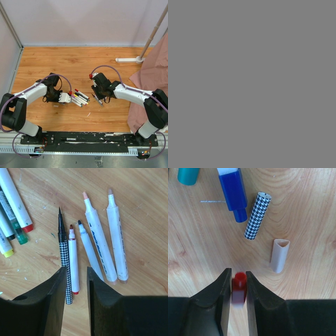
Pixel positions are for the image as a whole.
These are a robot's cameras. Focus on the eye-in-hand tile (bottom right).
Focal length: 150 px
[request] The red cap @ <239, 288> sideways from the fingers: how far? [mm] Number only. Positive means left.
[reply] -2
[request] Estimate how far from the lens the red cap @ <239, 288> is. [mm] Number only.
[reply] 127
